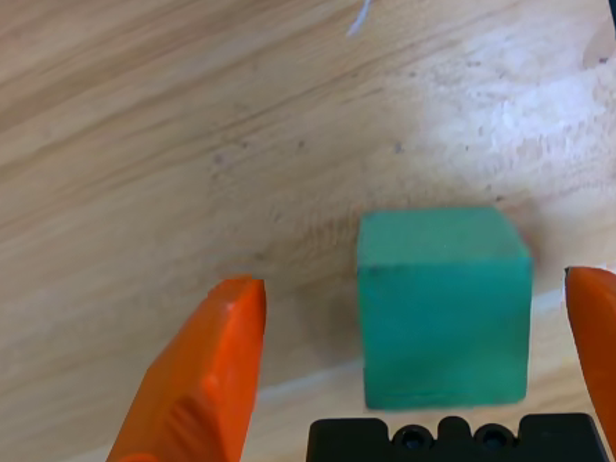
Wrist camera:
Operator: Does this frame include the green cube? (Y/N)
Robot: Y
